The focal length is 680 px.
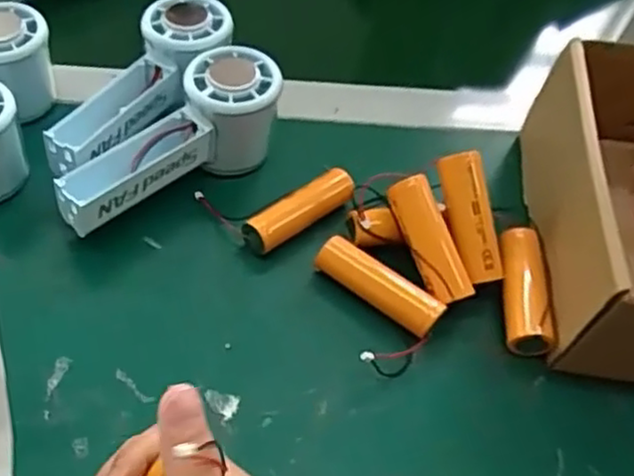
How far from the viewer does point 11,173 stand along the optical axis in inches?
15.38

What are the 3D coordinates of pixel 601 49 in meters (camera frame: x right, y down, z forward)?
(0.153, -0.104, 0.447)

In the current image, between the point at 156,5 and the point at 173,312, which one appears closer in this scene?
the point at 173,312

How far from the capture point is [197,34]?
0.43 m

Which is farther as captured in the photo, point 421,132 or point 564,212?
point 421,132

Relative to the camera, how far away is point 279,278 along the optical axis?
40.3cm

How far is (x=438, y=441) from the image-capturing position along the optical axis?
353 mm

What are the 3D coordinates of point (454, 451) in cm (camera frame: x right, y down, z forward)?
(6.6, 10.6, 35.1)

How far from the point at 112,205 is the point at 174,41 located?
0.389 feet

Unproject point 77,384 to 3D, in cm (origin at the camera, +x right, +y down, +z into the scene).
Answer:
(-12.4, 7.7, 33.5)

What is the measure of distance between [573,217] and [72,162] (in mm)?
271

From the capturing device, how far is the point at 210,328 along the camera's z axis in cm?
36.9

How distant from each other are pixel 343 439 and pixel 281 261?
0.11 meters

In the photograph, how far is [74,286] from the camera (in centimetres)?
37.6

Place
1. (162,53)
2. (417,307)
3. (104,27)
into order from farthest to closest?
(104,27), (162,53), (417,307)

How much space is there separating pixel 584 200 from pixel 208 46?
227 millimetres

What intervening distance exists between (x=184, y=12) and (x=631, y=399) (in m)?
0.34

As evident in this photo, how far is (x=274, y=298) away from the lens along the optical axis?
1.288 ft

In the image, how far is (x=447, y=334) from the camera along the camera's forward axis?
39.3cm

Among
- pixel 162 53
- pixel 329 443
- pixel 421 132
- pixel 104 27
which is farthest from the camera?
pixel 104 27

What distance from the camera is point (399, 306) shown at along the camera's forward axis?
0.38 meters

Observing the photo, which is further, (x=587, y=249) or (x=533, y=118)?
(x=533, y=118)

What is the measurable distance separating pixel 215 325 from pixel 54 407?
0.10 meters
